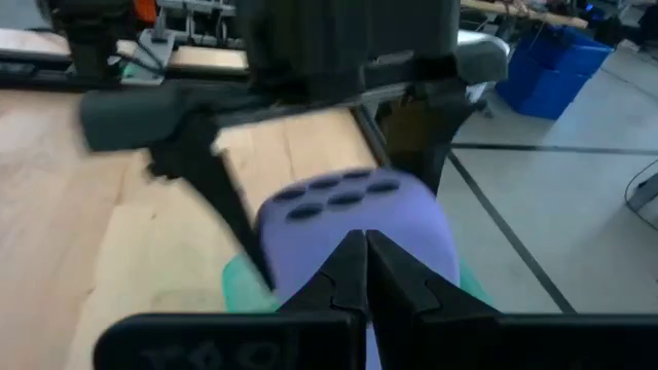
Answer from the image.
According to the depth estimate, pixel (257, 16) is 13.2 cm from the camera.
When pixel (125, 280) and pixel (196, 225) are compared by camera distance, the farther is pixel (196, 225).
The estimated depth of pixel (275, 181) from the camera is 39.7 cm.
